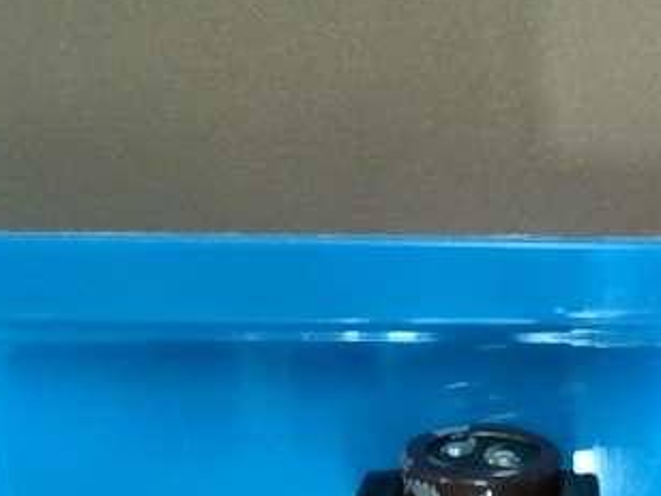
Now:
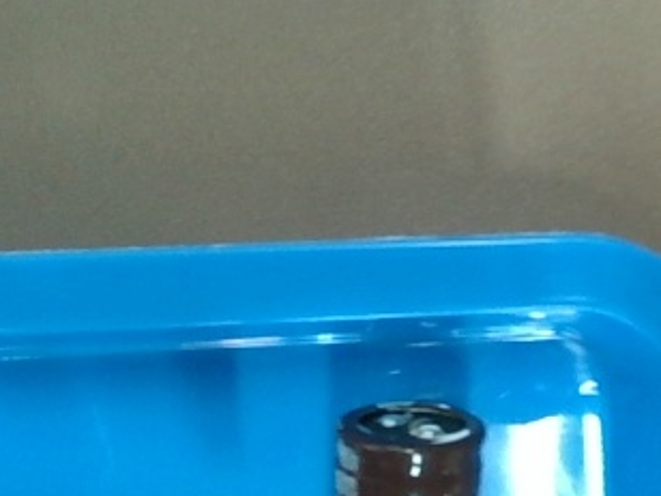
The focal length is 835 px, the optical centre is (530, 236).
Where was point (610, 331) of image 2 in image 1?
out of view
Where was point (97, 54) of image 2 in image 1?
[192, 18]
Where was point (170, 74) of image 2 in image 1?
[269, 43]
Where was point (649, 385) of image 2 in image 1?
out of view
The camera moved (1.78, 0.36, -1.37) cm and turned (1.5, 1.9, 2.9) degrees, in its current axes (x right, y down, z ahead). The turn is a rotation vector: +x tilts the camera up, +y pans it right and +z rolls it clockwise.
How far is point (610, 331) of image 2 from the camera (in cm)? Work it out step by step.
Same point in image 1: out of view, so can't triangulate
Estimated depth ≈ 16.1 cm
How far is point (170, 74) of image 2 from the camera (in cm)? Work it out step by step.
Same point in image 1: (269, 43)
Lens distortion: small
Without the rotation = (269, 43) rotated by (-1.5, -1.9, -2.9) degrees = (231, 78)
Shift in x = 231 - 170 = 61 px
Pixels from centre = 231 - 530 = -299 px
Depth = (focal length × move right - pixels from centre × move ahead) / shift = (835 × 1.78 - (-299) × (-1.37)) / 61 = (1486.3 - 409.63) / 61 = 1076.67 / 61 = 17.7 cm
